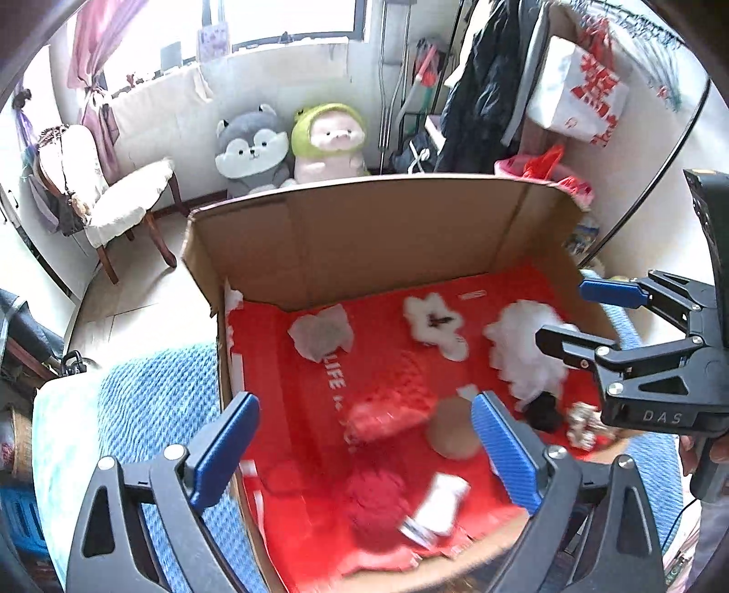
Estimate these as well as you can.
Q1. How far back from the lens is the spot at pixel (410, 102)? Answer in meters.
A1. The spot at pixel (410, 102) appears at a camera distance of 1.215 meters.

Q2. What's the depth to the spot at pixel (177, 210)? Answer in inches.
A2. From the lens, the spot at pixel (177, 210) is about 58.3 inches away.

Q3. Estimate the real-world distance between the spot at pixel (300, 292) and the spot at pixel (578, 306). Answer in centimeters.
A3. The segment joining the spot at pixel (300, 292) and the spot at pixel (578, 306) has a length of 30.8 centimeters.

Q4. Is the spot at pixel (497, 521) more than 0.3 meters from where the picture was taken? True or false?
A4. false

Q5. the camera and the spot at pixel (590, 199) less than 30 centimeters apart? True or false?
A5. false

